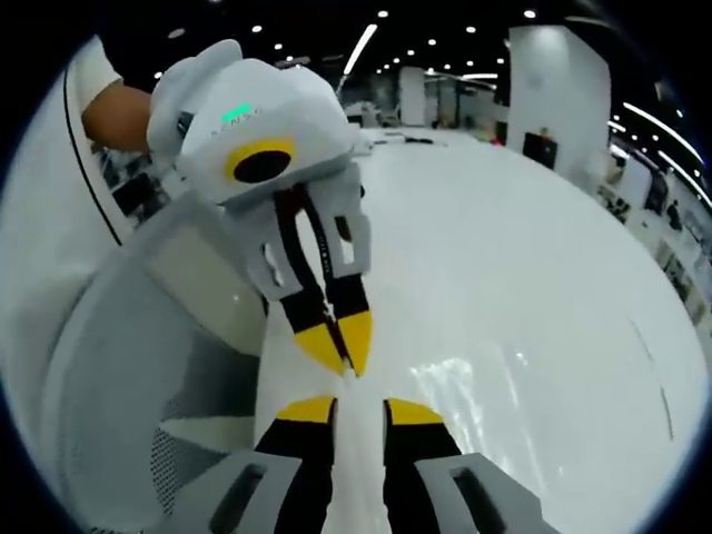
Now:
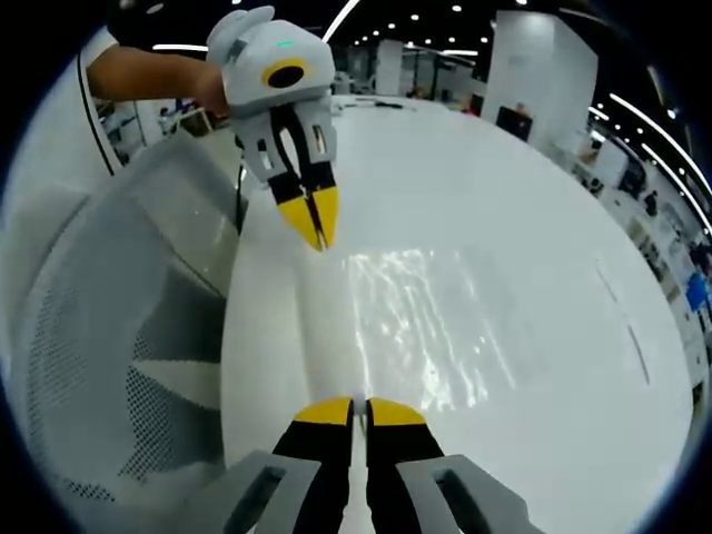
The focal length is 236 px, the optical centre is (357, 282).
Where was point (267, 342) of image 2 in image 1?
hidden
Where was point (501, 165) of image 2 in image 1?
[537, 209]
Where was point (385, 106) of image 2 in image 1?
[414, 142]
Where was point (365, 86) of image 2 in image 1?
[391, 116]
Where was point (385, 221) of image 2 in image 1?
[423, 305]
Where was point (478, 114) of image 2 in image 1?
[504, 142]
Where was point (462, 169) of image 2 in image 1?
[500, 222]
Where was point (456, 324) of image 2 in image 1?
[490, 429]
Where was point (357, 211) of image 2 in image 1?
[392, 291]
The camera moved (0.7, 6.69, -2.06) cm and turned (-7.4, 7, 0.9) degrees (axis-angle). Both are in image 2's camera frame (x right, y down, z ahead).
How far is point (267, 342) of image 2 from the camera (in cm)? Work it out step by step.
In image 1: hidden, so can't triangulate
Depth ≈ 18.3 cm
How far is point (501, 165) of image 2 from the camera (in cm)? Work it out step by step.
In image 1: (537, 209)
Lens distortion: too large to triangulate
Depth ≈ 49.0 cm
